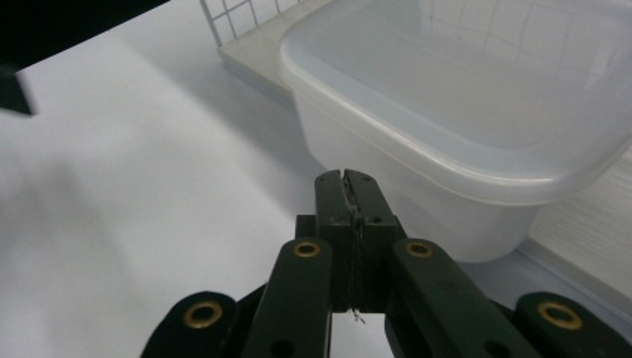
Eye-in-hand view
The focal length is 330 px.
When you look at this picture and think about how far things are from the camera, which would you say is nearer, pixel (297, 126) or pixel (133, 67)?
Pretty sure it's pixel (297, 126).
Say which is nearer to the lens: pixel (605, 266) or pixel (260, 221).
Pixel (605, 266) is nearer.
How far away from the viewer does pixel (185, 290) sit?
The camera is 16.3 cm from pixel (185, 290).
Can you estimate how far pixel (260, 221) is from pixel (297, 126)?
The distance is about 7.5 cm.
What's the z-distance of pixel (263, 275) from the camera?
About 16.2 cm.
